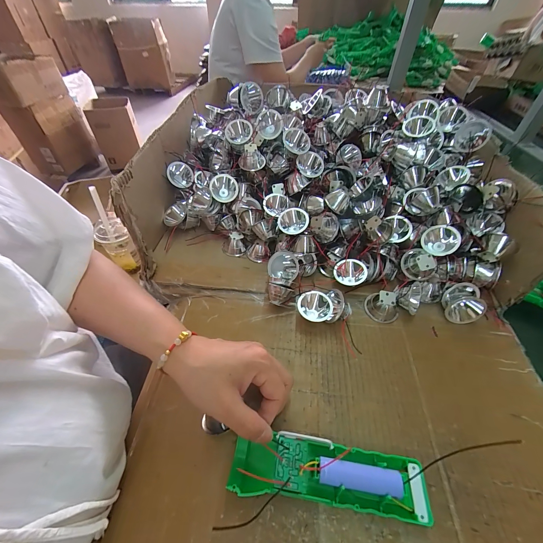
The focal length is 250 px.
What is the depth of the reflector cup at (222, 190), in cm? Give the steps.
Edge pixels: (209, 188), (238, 188)
Actual size ≈ 4.9 cm
Size in the image = 238 - 209 = 29 px
Distance from the camera = focal length × actual size / size in the image = 250 × 4.9 / 29 = 42.2 cm
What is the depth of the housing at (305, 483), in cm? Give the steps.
Edge pixels: (232, 459), (426, 490)
Actual size ≈ 16.3 cm
Size in the image = √((426 - 232)² + (490 - 459)²) = 196 px
Distance from the camera = focal length × actual size / size in the image = 250 × 16.3 / 196 = 20.8 cm
